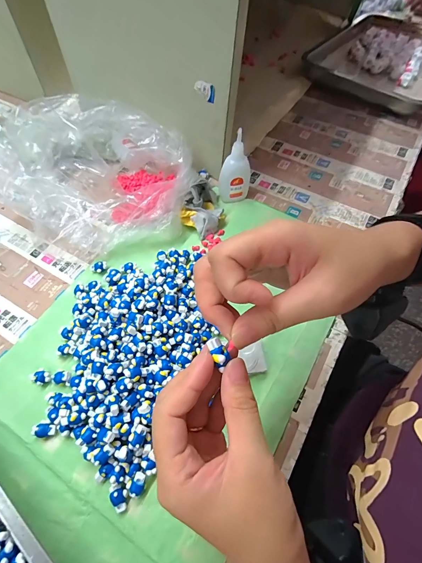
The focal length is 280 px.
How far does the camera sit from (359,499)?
181 mm

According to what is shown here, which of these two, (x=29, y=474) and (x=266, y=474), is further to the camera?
(x=29, y=474)

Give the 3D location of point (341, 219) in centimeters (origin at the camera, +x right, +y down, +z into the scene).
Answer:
(18.5, -8.4, 42.3)

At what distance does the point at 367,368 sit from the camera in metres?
0.41

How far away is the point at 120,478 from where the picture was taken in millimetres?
224

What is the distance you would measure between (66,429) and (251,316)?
22.3cm

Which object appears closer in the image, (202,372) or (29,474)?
(202,372)

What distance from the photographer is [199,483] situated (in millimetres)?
131

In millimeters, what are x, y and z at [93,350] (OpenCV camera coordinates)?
(-124, 74, 273)

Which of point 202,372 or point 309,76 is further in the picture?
point 309,76

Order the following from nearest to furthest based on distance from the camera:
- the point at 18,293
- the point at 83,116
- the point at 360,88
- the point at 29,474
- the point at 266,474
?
the point at 266,474, the point at 29,474, the point at 18,293, the point at 83,116, the point at 360,88

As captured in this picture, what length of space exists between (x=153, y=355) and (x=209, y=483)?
16.3cm

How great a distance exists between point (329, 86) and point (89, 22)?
0.41 m

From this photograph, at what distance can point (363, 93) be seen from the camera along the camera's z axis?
540 mm

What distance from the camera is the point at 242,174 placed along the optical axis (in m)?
0.41

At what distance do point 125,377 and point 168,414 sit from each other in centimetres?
12.6

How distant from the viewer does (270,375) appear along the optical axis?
0.29 m

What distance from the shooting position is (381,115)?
1.771 ft

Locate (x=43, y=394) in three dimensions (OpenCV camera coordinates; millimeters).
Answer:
(-180, 122, 272)

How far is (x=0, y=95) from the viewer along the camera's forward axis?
0.59 meters

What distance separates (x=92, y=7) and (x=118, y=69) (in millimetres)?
68

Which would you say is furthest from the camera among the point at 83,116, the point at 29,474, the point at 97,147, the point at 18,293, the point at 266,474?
the point at 97,147

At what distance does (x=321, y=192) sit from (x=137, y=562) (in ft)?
1.64
